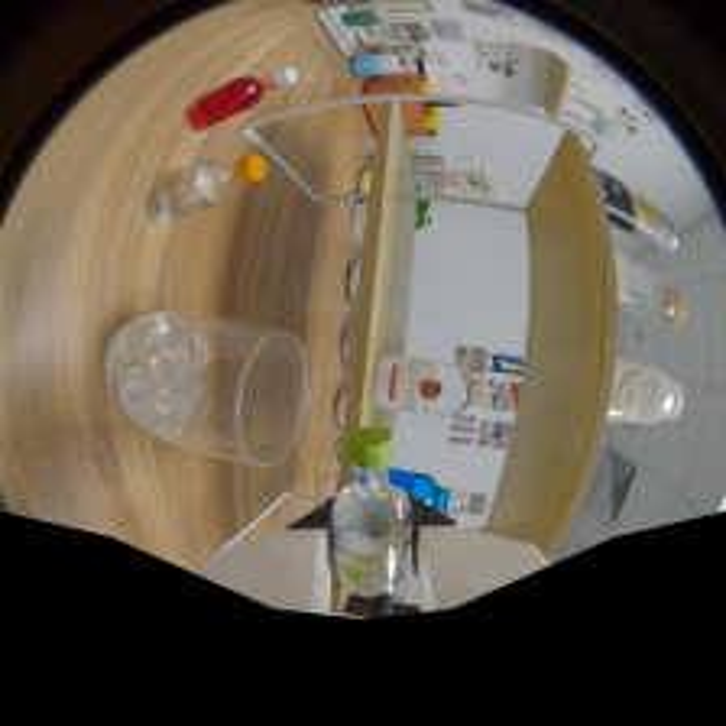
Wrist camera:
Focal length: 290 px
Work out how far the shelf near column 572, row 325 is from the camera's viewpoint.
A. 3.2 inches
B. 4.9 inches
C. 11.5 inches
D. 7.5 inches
D
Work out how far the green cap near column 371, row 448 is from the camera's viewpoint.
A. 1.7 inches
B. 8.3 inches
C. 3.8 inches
C
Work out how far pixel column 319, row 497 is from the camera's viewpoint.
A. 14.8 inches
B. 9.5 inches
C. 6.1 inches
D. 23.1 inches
D
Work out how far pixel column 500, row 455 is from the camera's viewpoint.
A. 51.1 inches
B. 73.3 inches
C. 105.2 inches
B
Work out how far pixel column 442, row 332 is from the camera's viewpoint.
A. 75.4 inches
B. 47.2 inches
A
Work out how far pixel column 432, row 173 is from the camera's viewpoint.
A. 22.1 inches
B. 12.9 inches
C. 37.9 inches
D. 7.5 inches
A
